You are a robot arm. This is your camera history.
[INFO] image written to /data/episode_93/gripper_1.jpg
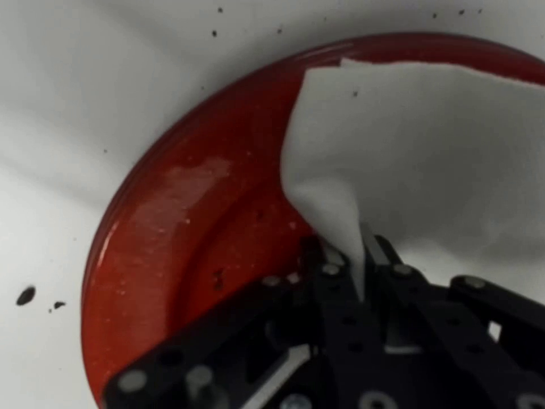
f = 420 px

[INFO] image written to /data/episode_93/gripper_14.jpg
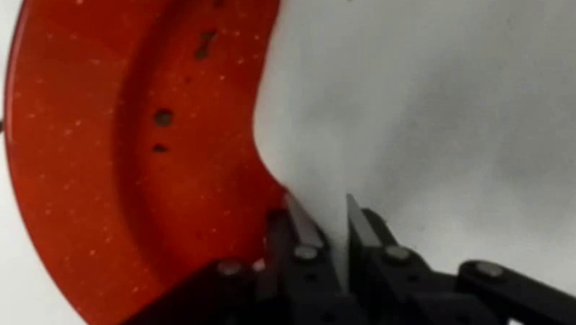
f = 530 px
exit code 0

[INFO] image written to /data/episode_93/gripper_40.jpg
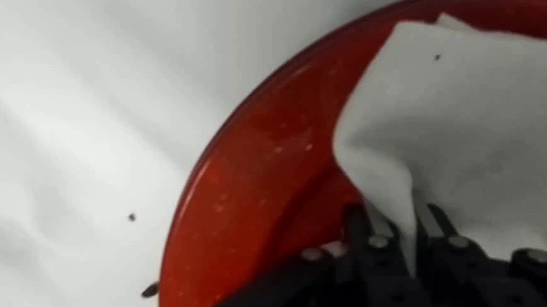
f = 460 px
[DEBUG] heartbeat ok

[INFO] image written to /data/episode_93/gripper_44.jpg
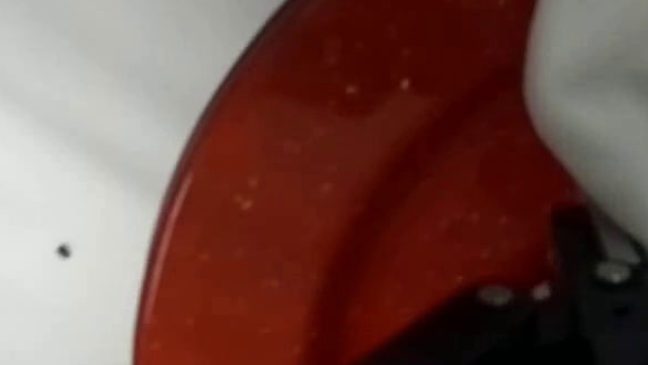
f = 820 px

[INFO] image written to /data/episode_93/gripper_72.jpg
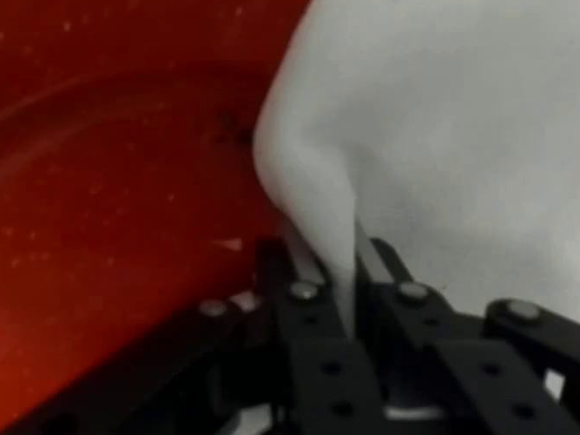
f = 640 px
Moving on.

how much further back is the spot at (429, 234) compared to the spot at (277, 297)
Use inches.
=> Roughly 2.0 inches.
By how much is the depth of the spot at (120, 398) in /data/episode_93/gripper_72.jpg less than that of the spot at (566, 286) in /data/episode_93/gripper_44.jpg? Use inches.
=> 1.3 inches.
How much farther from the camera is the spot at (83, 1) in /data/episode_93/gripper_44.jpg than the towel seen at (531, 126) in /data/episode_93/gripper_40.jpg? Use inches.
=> 1.6 inches.
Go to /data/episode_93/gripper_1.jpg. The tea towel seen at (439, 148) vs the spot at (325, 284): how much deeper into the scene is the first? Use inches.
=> Roughly 1.2 inches.
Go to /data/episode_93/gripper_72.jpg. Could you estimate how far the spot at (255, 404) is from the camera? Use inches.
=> Roughly 5.1 inches.
